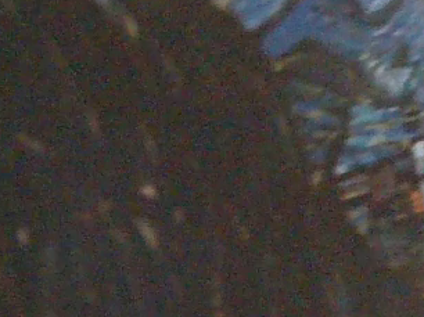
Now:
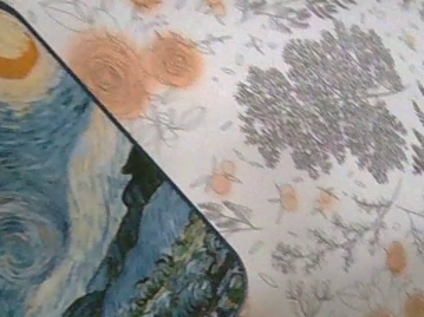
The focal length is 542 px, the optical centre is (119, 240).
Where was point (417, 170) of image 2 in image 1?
out of view
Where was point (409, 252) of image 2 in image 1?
out of view
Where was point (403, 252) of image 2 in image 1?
out of view
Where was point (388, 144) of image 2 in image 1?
out of view
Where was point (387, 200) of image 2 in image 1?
out of view
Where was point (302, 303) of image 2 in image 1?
out of view
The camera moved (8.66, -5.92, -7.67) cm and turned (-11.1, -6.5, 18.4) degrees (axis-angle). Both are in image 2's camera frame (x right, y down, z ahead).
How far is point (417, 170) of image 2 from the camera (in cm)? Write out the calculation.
Match in image 1: out of view, so can't triangulate
Depth by eye ≈ 36.1 cm
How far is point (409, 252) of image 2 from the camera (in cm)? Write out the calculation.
Match in image 1: out of view, so can't triangulate
Depth by eye ≈ 34.4 cm
